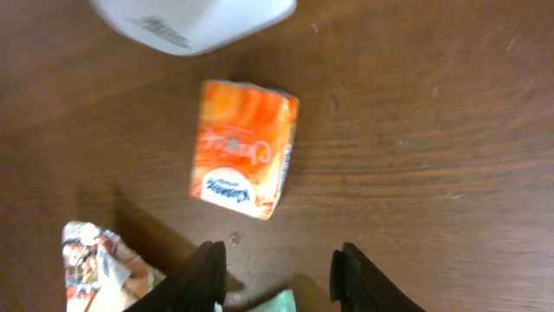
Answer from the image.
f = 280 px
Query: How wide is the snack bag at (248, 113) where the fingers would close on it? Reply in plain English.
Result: Somewhere near 5.5cm.
